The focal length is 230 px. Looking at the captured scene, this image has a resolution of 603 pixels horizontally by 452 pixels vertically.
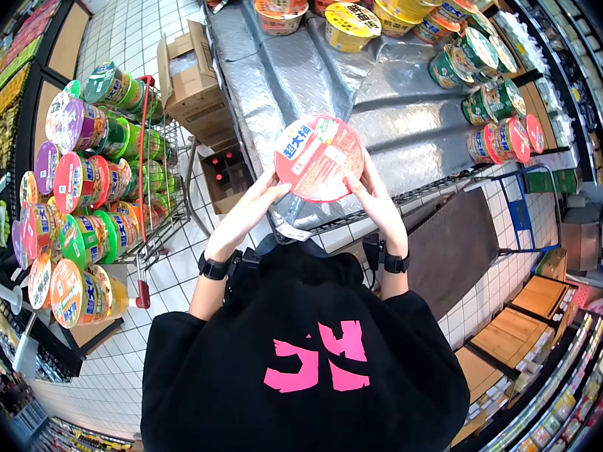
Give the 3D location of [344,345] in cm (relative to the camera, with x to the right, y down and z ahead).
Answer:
(5.1, 14.2, 24.7)

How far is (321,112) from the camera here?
550 millimetres

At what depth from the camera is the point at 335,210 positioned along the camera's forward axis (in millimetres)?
620

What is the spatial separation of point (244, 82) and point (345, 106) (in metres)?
0.30

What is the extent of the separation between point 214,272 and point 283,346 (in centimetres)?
15.1

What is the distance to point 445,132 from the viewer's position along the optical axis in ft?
2.05

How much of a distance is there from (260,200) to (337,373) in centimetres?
23.5

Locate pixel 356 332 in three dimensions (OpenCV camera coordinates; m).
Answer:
(0.069, 0.135, 0.266)

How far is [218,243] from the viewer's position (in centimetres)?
31.3

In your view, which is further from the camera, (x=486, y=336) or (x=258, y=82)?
(x=486, y=336)

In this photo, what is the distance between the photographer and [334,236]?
60.92 inches

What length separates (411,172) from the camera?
639mm

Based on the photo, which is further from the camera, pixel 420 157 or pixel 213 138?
pixel 213 138

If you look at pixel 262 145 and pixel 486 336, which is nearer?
pixel 262 145

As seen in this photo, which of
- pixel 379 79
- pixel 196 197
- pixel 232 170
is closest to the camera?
pixel 379 79

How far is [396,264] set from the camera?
36.7 cm

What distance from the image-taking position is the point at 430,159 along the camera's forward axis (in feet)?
2.09

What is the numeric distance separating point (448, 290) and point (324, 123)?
160.5 centimetres

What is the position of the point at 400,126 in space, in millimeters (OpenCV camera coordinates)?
(280, -282, 573)

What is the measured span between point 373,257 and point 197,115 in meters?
0.79

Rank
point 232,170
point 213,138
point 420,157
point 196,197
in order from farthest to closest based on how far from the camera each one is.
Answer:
point 196,197 > point 232,170 > point 213,138 > point 420,157

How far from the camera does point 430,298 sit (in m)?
1.42

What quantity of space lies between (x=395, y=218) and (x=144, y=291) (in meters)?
0.60
